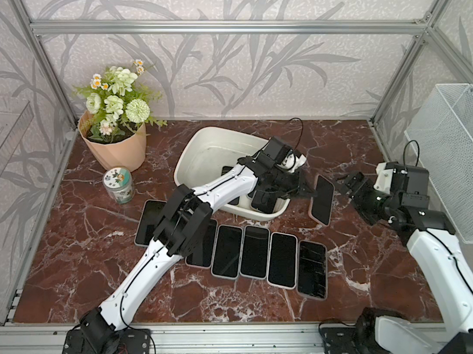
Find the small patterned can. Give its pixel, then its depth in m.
(118, 182), 0.949 m
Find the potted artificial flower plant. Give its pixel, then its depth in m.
(113, 127), 0.951 m
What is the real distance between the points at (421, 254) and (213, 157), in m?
0.696
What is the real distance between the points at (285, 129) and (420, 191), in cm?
61.9
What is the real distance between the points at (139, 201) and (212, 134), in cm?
32.4
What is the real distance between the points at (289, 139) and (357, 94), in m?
0.310
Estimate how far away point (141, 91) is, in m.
0.930
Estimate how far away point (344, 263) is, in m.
0.878
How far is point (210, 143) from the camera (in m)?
1.124
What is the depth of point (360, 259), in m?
0.887
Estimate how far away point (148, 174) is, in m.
1.073
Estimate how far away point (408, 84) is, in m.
1.097
